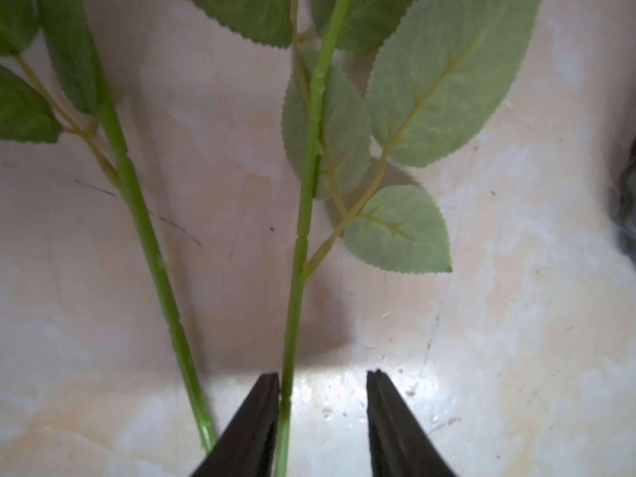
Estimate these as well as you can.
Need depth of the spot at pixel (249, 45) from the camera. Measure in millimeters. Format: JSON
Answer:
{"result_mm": 97}
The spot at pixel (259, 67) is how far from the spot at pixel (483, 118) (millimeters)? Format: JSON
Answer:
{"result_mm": 79}
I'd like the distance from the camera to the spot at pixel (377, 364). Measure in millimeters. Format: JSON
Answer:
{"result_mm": 116}
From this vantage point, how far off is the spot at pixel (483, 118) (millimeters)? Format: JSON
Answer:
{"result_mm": 86}
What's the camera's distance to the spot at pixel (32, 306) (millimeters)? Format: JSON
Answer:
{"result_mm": 99}
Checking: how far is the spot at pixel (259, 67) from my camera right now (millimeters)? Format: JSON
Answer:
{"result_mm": 98}
